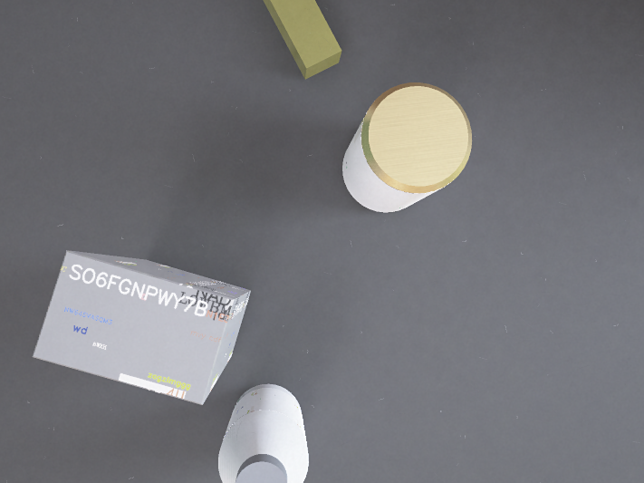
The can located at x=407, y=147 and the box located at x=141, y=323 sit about 196 mm from each other.
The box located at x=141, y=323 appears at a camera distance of 266 mm.
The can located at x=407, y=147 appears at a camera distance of 339 mm.
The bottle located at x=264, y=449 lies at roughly 306 mm from the camera.
